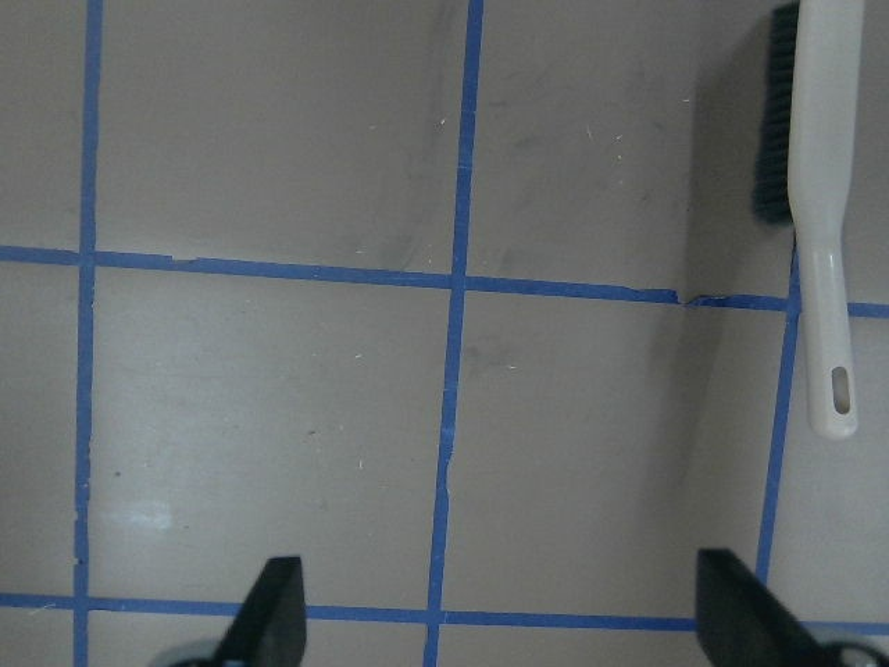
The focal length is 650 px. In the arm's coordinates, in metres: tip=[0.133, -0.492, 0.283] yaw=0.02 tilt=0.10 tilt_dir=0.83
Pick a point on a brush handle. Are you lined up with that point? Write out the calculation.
Brush handle: pixel (828, 31)
Going straight down, the gripper lands at: (439, 408)
Offset right in the image ≈ 0.236 m
Offset up in the image ≈ 0.230 m
Image right, in the arm's axes = (cos(yaw), sin(yaw)) = (cos(0.02), sin(0.02)) = (1.000, 0.020)
Image up, in the arm's axes = (-sin(yaw), cos(yaw)) = (-0.020, 1.000)
Move = offset right × image right + offset up × image up = 0.236 × (1.000, 0.020) + 0.230 × (-0.020, 1.000) = (0.231, 0.235) m
New position = tip + move = (0.133, -0.492) + (0.231, 0.235) = (0.364, -0.257) m
Length of the move = √(0.231² + 0.235²) = 0.330 m
Lined up (within 0.02 m)? 0.330 ≥ 0.02, so no
